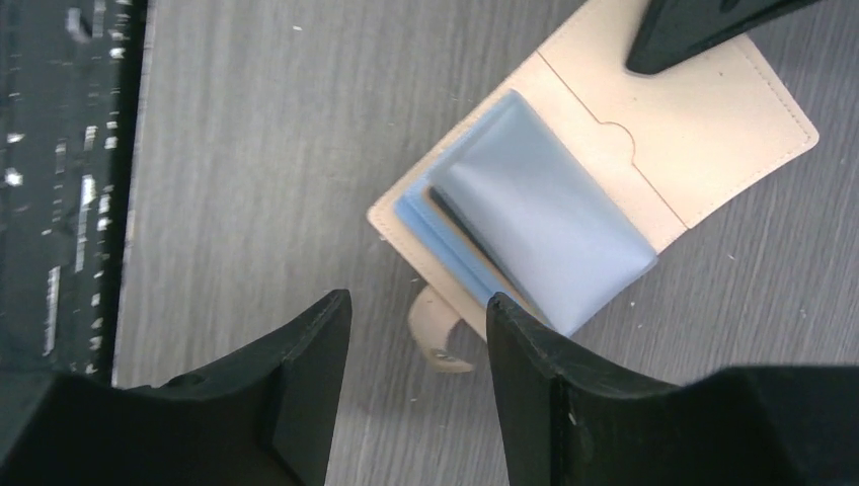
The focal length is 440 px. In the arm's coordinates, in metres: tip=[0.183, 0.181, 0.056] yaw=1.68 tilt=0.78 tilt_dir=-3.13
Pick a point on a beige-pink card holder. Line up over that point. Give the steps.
Beige-pink card holder: pixel (678, 136)
Where the gripper would land: (406, 279)
Offset right in the picture: about 0.119 m
Offset up in the picture: about 0.062 m
Picture right, in the arm's axes = (cos(yaw), sin(yaw)) = (cos(1.68), sin(1.68)) = (-0.109, 0.994)
Picture up, in the arm's axes = (-sin(yaw), cos(yaw)) = (-0.994, -0.109)
Move = offset right * picture right + offset up * picture up = 0.119 * (-0.109, 0.994) + 0.062 * (-0.994, -0.109) = (-0.075, 0.112) m
New position = tip + move = (0.183, 0.181) + (-0.075, 0.112) = (0.108, 0.293) m
Distance to move = sqrt((-0.075)^2 + 0.112^2) = 0.135 m
Lined up already (within 0.02 m)? 0.135 >= 0.02, so no
